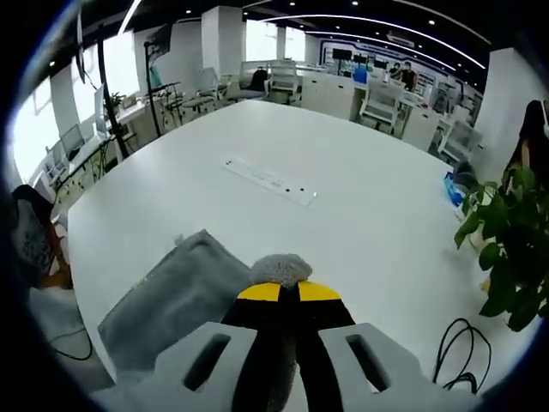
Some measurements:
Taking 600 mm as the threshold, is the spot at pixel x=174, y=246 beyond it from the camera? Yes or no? no
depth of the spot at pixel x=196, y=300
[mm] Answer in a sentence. The spot at pixel x=196, y=300 sits about 229 mm away.
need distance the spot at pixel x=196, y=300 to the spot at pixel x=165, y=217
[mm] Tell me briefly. Looks like 211 mm.
